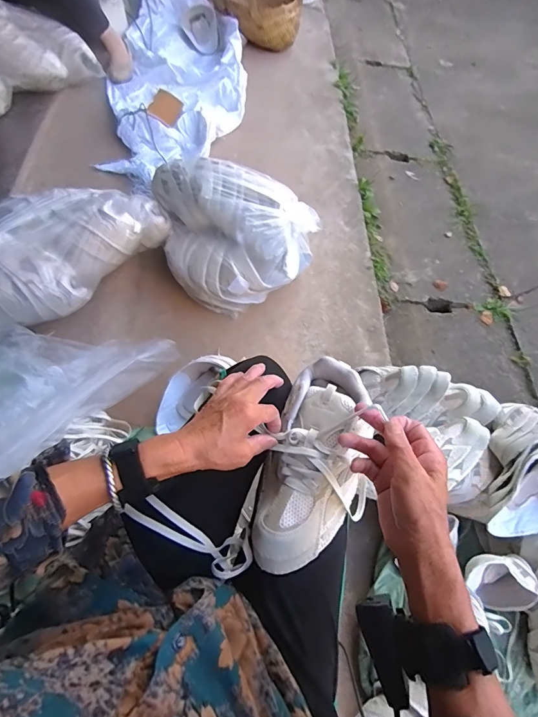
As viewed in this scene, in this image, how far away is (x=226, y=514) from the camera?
471 mm

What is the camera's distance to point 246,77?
1.473 metres

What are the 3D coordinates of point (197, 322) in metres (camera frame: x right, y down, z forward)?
(-0.191, -0.098, 0.986)

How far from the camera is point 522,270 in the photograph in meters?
1.172

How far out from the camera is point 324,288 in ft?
3.457

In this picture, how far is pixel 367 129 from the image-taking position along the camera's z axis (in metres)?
1.477

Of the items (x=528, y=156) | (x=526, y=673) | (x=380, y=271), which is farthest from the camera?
(x=528, y=156)

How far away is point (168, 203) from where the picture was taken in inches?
35.95

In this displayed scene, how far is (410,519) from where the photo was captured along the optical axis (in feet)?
0.922

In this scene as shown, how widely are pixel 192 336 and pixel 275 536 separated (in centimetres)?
68.5

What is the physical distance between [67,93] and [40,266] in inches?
42.65

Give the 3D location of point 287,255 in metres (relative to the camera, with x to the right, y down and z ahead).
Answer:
(0.047, -0.253, 0.892)

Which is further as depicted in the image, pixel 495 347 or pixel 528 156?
pixel 528 156

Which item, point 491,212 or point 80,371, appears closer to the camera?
point 80,371

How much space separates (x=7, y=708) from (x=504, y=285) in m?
1.367

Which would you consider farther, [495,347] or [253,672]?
[495,347]

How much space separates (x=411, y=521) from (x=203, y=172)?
88.0 centimetres

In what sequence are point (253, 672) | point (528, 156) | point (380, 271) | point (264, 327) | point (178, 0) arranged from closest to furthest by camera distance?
point (253, 672), point (264, 327), point (380, 271), point (528, 156), point (178, 0)

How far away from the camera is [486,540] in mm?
754

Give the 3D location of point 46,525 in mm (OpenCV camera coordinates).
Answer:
(-171, 128, 281)

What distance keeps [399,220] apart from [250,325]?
0.681 meters

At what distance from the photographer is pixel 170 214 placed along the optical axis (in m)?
0.928

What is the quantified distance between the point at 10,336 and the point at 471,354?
1132mm
